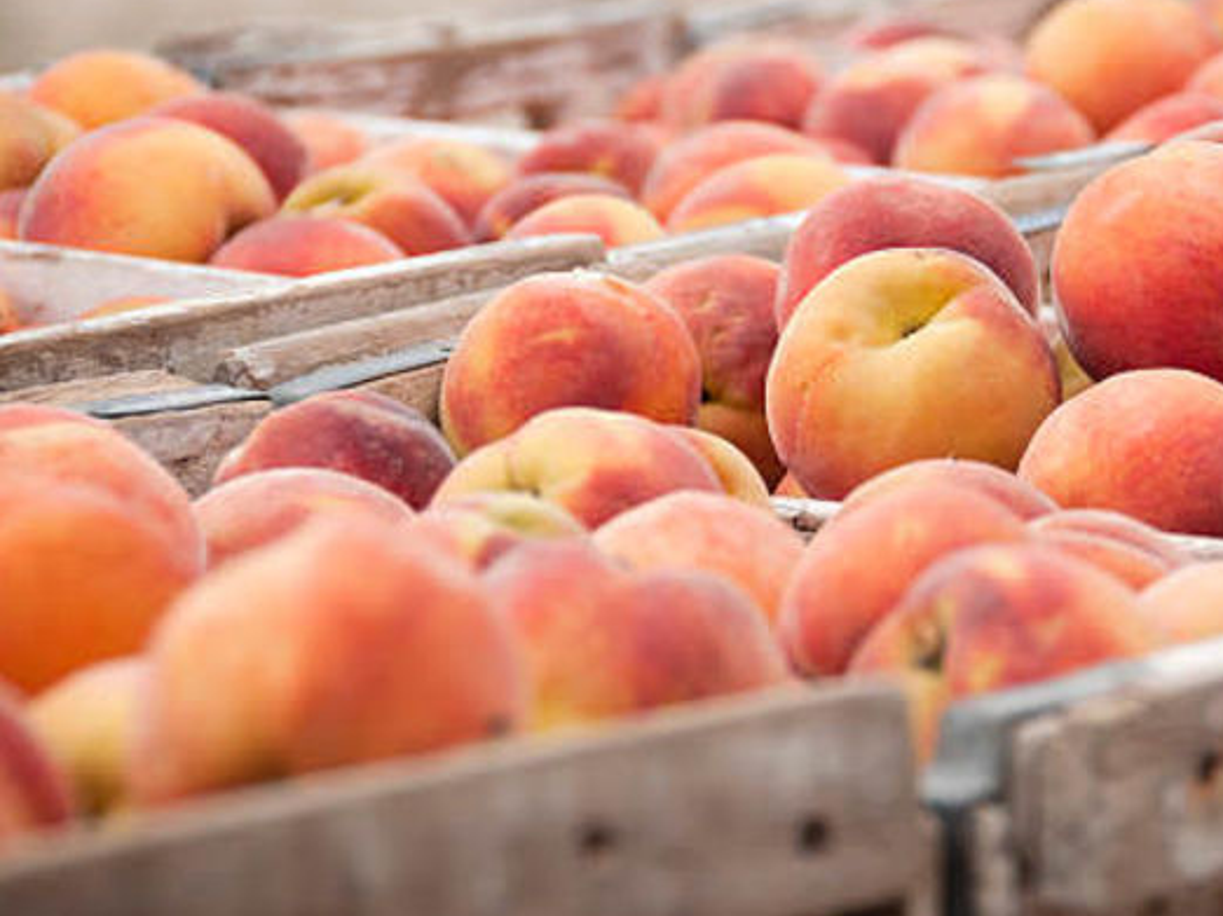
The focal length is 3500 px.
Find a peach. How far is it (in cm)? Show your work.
Pixel: (319, 664)
Edges: (141, 711), (497, 617)
Apparent size = sqrt((497 - 141)^2 + (711 - 617)^2) = 368 px
True size: about 7.1 cm
Depth = focal length * true size / apparent size = 3500 * 7.1 / 368 = 67.5 cm
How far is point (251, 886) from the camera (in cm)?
62.2
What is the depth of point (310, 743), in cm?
66.8
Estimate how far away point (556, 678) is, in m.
0.735
